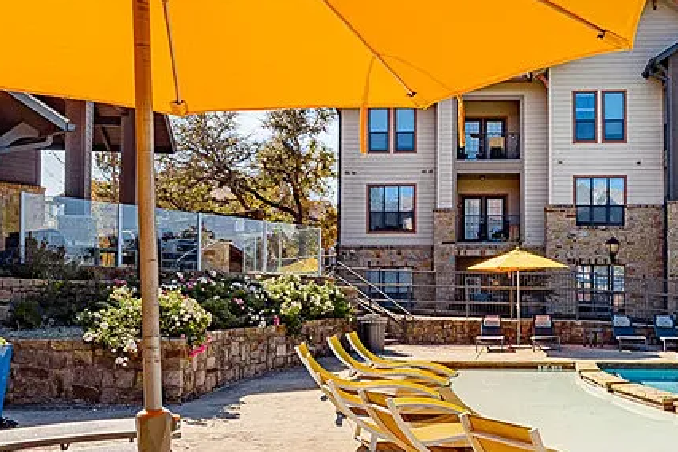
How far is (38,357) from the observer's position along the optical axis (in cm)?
993

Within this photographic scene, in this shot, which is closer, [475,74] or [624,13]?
[624,13]

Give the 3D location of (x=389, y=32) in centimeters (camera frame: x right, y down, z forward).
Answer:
(24, -81, 339)

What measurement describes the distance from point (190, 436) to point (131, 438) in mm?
1214

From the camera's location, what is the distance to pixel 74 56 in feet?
13.0

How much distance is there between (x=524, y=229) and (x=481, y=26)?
23462 mm

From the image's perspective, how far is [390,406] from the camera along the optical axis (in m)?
5.40

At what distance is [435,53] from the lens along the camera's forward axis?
11.1ft

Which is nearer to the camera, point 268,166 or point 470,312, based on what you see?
point 470,312

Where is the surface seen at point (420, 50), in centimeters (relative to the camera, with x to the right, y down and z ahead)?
(38, -75, 340)

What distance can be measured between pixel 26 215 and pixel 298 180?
60.6 feet

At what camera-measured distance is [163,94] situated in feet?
13.4

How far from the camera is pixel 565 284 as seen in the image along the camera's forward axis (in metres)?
23.1

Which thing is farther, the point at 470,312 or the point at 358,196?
the point at 358,196

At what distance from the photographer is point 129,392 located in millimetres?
9738

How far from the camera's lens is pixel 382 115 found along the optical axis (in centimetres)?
2643

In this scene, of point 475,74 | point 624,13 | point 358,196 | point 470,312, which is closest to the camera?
point 624,13

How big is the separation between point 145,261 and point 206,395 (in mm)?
8880

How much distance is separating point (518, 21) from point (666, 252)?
22374 mm

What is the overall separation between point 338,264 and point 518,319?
278 inches

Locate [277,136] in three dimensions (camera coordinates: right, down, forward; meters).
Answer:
(-2.15, -3.36, 31.45)

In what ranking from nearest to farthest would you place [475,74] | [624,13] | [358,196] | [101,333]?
[624,13], [475,74], [101,333], [358,196]

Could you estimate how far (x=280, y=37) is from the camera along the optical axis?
3.81 m
